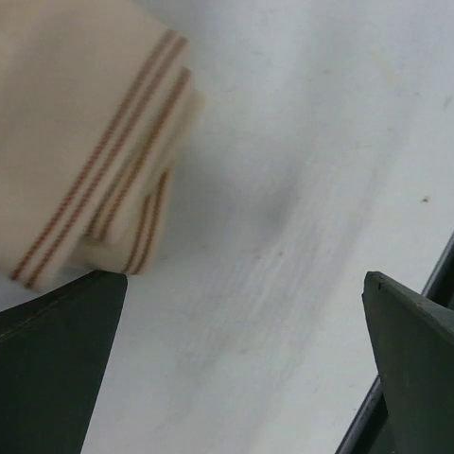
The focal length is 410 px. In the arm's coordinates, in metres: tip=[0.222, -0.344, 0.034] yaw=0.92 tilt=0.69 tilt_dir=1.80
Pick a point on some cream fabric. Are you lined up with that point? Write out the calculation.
Cream fabric: pixel (31, 99)
Spot straight below the gripper: (216, 254)
Error right in the picture ≈ -0.058 m
Error up in the picture ≈ 0.064 m
Picture right, in the arm's axes = (cos(yaw), sin(yaw)) = (cos(0.92), sin(0.92)) = (0.606, 0.796)
Picture up, in the arm's axes = (-sin(yaw), cos(yaw)) = (-0.796, 0.606)
Move = error right × picture right + error up × picture up = -0.058 × (0.606, 0.796) + 0.064 × (-0.796, 0.606) = (-0.086, -0.007) m
New position = tip + move = (0.222, -0.344) + (-0.086, -0.007) = (0.136, -0.351) m
Length of the move = √((-0.086)² + (-0.007)²) = 0.086 m
Lined up (within 0.02 m)? 0.086 ≥ 0.02, so no
